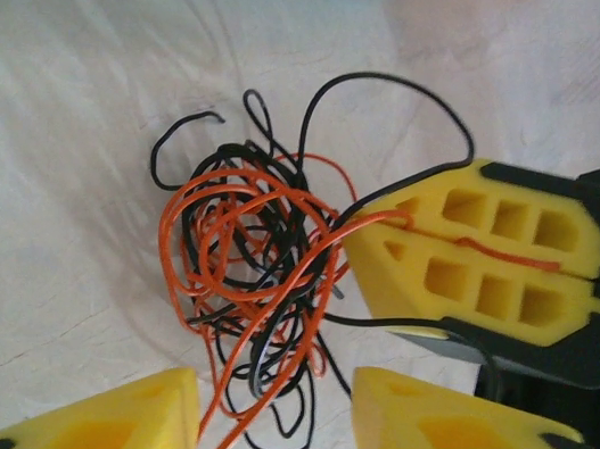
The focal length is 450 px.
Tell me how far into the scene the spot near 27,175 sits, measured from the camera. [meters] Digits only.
0.123
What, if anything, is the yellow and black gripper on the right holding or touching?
It is holding an orange strand between its yellow jaws.
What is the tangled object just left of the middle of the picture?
It is a messy bundle of thin wires or cords.
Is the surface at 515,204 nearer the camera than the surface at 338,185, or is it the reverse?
surface at 515,204
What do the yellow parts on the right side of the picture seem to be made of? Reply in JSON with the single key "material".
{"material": "plastic"}
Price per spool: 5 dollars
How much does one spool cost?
5 dollars
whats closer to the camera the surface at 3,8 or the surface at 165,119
surface at 3,8
